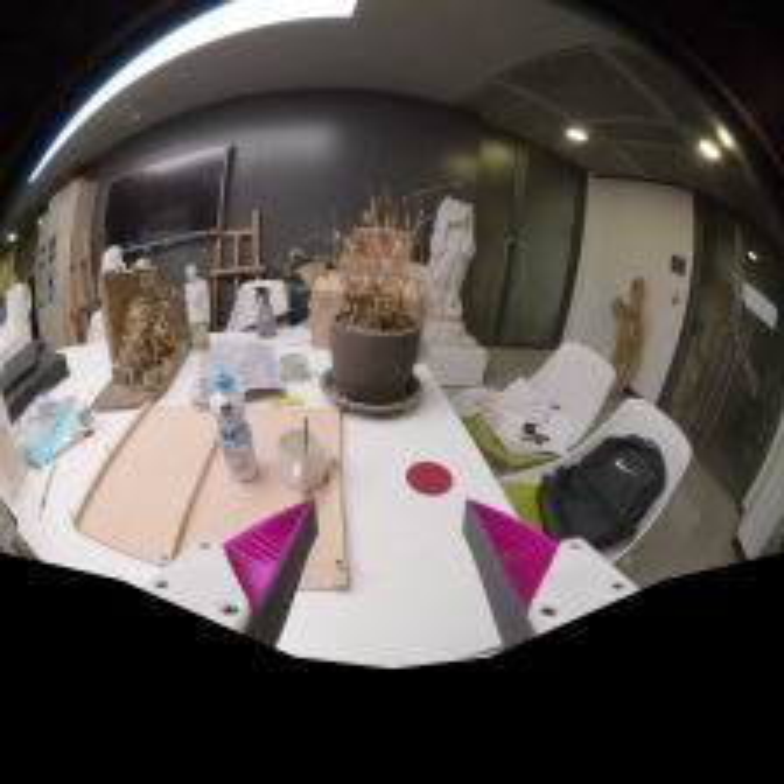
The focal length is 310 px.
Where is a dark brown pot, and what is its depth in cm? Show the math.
Location: (365, 365)
Endpoints: (334, 359), (411, 366)
Size in pixels = sqrt((411 - 334)^2 + (366 - 359)^2) = 77 px
Real size: about 18.3 cm
Depth = focal length * real size / size in pixels = 310 * 18.3 / 77 = 73.7 cm
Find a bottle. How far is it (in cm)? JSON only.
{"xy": [225, 404], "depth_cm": 42.0}
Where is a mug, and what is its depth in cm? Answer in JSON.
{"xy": [299, 470], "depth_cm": 47.8}
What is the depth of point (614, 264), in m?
2.76
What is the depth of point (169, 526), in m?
0.37
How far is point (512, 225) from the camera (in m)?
2.88
